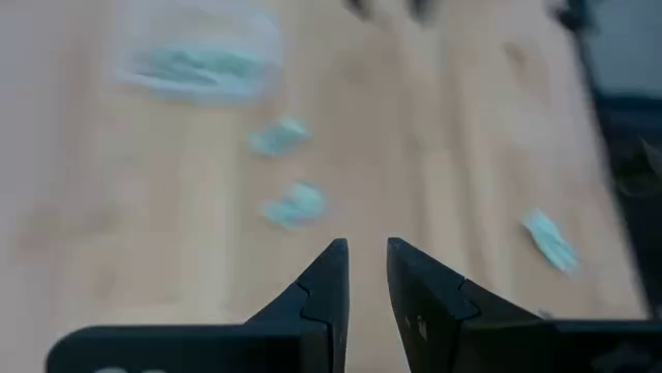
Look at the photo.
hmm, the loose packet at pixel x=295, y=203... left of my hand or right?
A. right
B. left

B.

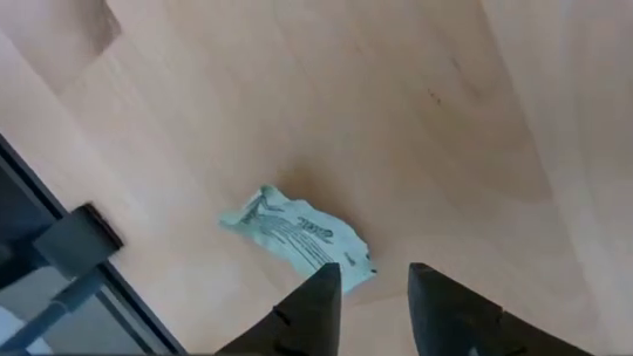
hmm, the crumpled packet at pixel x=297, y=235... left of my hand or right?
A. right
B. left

B.

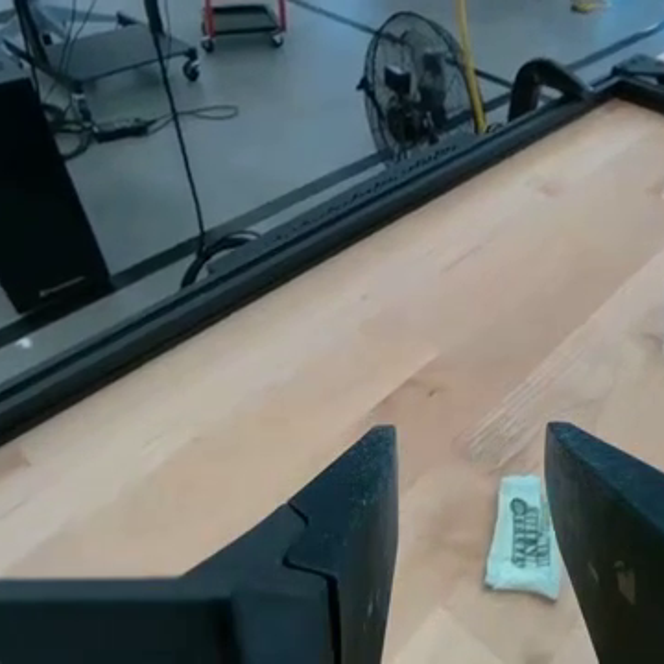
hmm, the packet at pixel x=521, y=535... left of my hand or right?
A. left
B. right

B.

